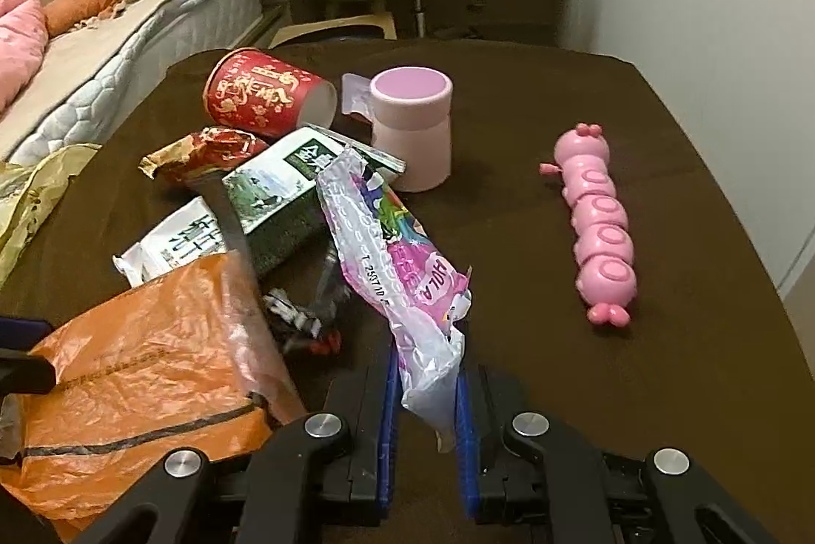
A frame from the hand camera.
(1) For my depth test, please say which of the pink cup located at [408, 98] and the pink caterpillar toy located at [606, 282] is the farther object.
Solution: the pink cup
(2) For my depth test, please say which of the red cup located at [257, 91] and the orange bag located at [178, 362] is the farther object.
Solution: the red cup
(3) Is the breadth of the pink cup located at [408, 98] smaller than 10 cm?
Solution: yes
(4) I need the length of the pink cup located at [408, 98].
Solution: 7.9 cm
